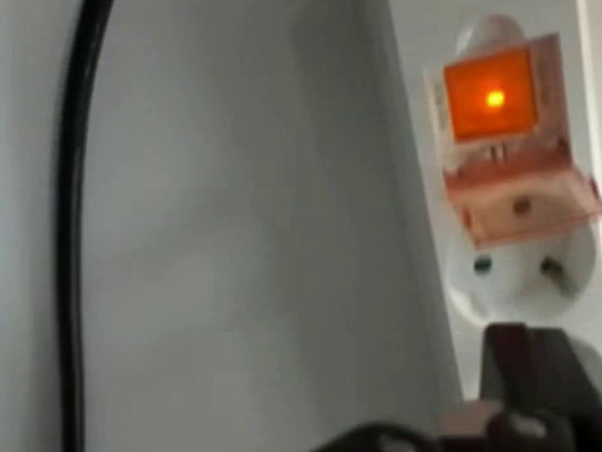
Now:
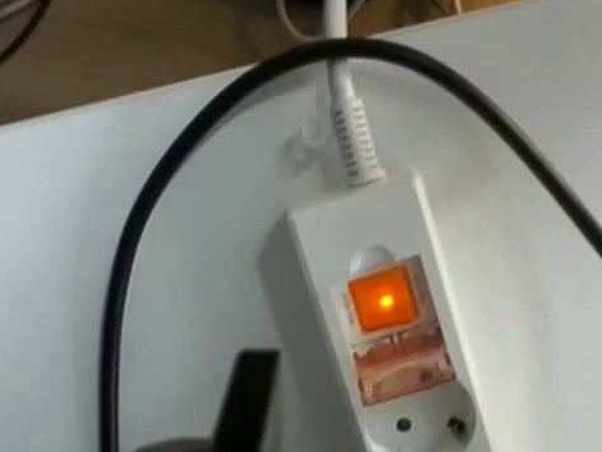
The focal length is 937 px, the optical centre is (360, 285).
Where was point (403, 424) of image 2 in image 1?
[482, 263]
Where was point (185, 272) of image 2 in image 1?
[188, 32]
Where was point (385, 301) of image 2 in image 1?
[493, 98]
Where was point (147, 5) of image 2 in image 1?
out of view
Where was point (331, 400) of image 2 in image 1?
[386, 224]
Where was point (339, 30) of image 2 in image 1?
out of view
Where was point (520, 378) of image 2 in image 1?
out of view
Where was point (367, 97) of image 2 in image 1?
out of view
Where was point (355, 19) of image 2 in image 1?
out of view
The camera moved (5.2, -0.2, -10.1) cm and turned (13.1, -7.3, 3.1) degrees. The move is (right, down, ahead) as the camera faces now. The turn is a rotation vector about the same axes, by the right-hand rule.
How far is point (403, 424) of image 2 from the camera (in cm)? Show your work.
In image 1: (482, 263)
Lens distortion: small
With the camera's turn undone = (482, 263) rotated by (-13.1, 7.3, -3.1) degrees = (615, 472)
Disparity in x = 615 - 403 = 212 px
Pixels from centre = 615 - 360 = 255 px
Depth = (focal length × move right - pixels from centre × move ahead) / disparity = (937 × 5.2 - 255 × (-10.1)) / 212 = (4872.4 - (-2575.5)) / 212 = 7447.9 / 212 = 35.1 cm
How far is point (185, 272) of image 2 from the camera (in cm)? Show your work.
In image 1: (188, 32)
Lens distortion: small
With the camera's turn undone = (188, 32) rotated by (-13.1, 7.3, -3.1) degrees = (306, 260)
Disparity in x = 306 - 185 = 121 px
Pixels from centre = 306 - 360 = -54 px
Depth = (focal length × move right - pixels from centre × move ahead) / disparity = (937 × 5.2 - (-54) × (-10.1)) / 121 = (4872.4 - 545.4) / 121 = 4327 / 121 = 35.8 cm
